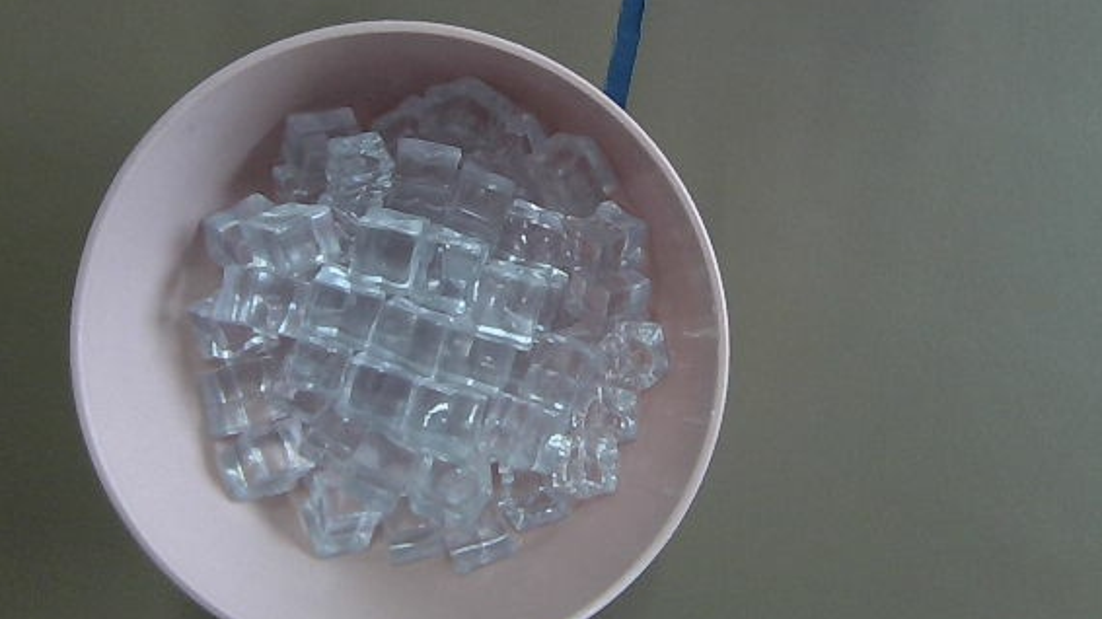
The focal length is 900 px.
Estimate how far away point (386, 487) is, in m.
0.32
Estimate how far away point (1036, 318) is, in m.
0.37
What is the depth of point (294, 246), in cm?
31.1
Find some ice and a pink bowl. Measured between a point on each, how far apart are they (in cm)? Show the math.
Ice: pixel (263, 464), depth: about 32.5 cm
Pink bowl: pixel (345, 610), depth: about 30.6 cm
Difference across the image: about 5.6 cm
Depth difference = 32.5 - 30.6 = 1.9 cm
Straight-line distance = sqrt(difference across the image^2 + depth difference^2) = sqrt(5.6^2 + 1.9^2) = 5.9 cm
